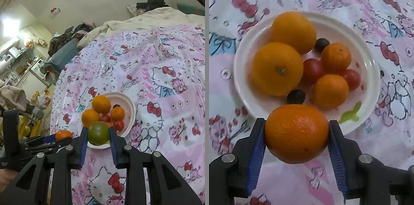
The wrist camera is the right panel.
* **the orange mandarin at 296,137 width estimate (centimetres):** 3.8
